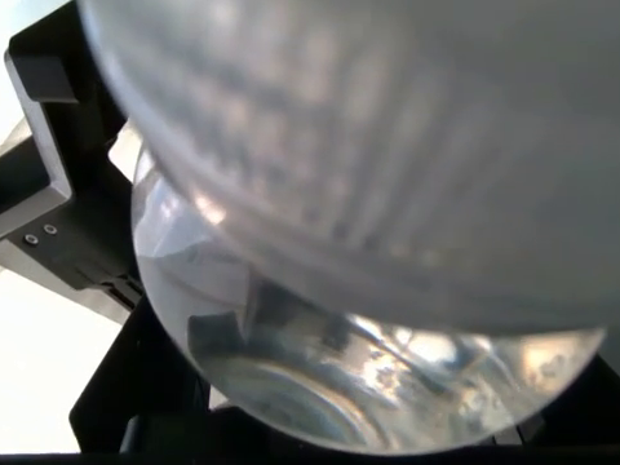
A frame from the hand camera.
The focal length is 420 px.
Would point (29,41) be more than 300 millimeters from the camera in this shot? Nope.
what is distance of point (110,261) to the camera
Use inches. 10.9 inches.
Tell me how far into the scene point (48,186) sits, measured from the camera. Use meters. 0.227 meters.
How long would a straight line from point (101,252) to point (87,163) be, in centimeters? 7.1 centimeters.
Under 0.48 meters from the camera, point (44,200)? Yep.
